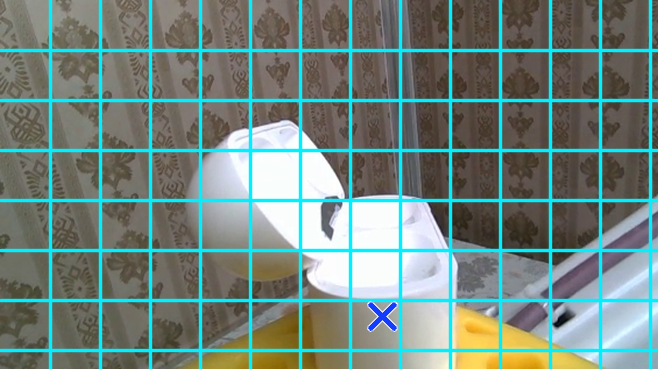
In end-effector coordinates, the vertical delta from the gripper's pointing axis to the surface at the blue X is 1.1in up.
